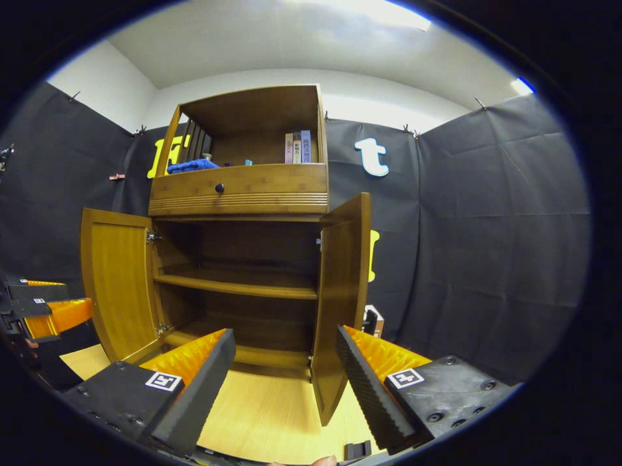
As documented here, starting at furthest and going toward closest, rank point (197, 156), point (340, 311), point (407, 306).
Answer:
point (407, 306)
point (197, 156)
point (340, 311)

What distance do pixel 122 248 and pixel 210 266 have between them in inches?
19.47

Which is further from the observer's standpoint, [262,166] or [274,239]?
[274,239]

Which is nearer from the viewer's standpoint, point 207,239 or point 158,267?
point 158,267

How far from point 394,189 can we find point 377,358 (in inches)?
47.69

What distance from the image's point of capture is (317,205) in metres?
0.525

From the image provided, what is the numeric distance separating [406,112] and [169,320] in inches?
81.31

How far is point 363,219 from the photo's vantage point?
0.794 feet

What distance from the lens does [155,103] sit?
3.363 feet

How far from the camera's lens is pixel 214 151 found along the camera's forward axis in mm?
913

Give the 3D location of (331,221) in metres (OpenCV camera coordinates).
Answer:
(0.041, -0.025, 0.406)

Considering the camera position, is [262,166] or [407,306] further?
[407,306]

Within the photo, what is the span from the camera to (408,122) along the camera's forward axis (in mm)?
1227

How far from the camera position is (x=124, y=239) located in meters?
0.403

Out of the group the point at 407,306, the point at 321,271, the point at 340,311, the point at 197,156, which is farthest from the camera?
the point at 407,306

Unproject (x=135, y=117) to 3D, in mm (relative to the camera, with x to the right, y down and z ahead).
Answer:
(-1339, -1089, 926)

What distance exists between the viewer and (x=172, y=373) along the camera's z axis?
6.3 centimetres

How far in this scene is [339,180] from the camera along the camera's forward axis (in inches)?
44.09

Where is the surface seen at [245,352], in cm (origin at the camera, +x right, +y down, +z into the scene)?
(-21.0, 46.6, 56.8)

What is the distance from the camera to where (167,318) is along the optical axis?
1.898ft

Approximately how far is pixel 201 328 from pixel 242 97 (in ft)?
3.629

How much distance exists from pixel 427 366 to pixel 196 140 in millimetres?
1064

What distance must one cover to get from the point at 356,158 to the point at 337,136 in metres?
0.209
